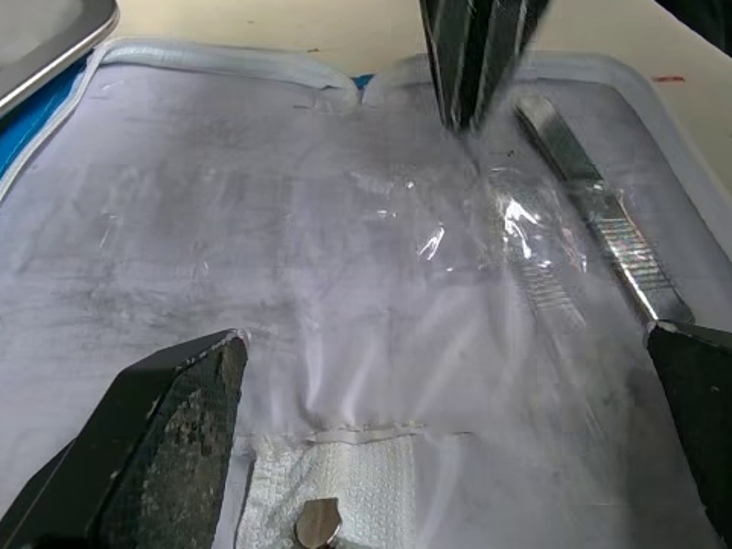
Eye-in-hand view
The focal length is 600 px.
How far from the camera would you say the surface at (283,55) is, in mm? 190mm
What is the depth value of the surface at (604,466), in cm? 8.8cm
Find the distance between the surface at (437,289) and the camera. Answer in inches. 4.5in
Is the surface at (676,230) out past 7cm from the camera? Yes
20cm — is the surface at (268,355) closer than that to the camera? Yes
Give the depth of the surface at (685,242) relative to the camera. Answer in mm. 122mm
